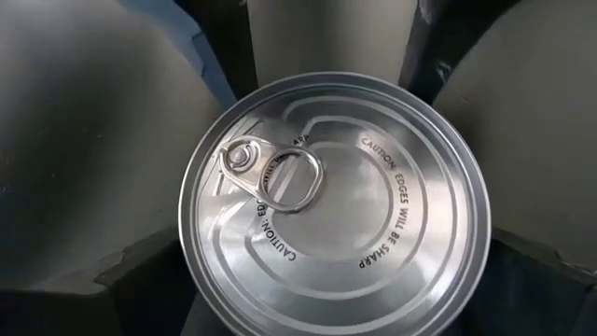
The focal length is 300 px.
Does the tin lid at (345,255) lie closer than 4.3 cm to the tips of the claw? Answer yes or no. yes
